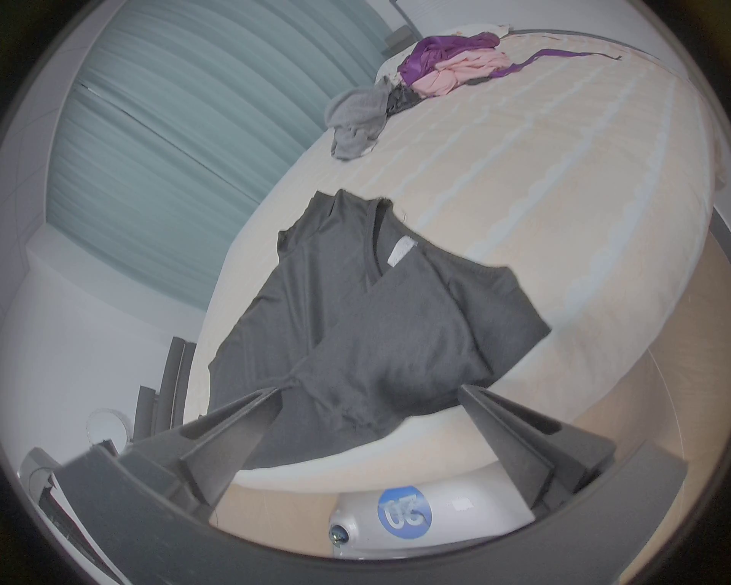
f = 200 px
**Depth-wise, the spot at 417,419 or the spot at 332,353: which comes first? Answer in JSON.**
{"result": "spot at 417,419"}

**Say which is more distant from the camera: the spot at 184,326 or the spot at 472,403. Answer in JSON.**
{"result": "spot at 184,326"}

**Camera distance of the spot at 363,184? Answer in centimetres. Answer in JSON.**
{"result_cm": 31.1}

